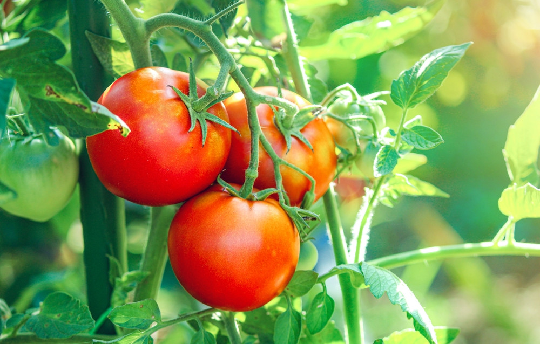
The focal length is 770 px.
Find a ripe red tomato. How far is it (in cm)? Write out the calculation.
Location: (156, 140)
Endpoints: (130, 72), (179, 201)
Span in pixels = √((179 - 130)² + (201 - 72)²) = 138 px
Real span ≈ 7.3 cm
Depth = focal length · real span / span in pixels = 770 · 7.3 / 138 = 40.7 cm
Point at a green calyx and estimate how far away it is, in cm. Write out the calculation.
Location: (202, 105)
Endpoints: (190, 61), (238, 132)
Span in pixels = √((238 - 190)² + (132 - 61)²) = 86 px
Real span ≈ 4.5 cm
Depth = focal length · real span / span in pixels = 770 · 4.5 / 86 = 40.3 cm
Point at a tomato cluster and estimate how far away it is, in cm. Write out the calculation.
Location: (188, 166)
Endpoints: (116, 80), (291, 274)
Span in pixels = √((291 - 116)² + (274 - 80)²) = 261 px
Real span ≈ 14.0 cm
Depth = focal length · real span / span in pixels = 770 · 14.0 / 261 = 41.3 cm
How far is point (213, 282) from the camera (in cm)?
40.9
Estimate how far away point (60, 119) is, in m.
0.360
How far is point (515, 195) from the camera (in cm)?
47.3
